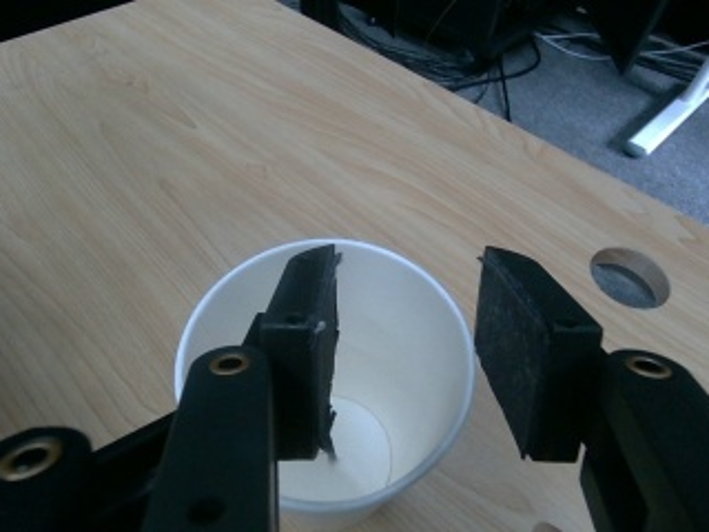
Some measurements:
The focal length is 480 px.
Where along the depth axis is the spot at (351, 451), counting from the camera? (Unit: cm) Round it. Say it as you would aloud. Twenty-three centimetres
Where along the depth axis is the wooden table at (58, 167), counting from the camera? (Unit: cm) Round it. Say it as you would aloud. Thirty-five centimetres
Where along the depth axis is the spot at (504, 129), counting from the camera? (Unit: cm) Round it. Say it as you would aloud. Forty centimetres
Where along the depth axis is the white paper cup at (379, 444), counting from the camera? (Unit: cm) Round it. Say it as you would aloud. Twenty-three centimetres
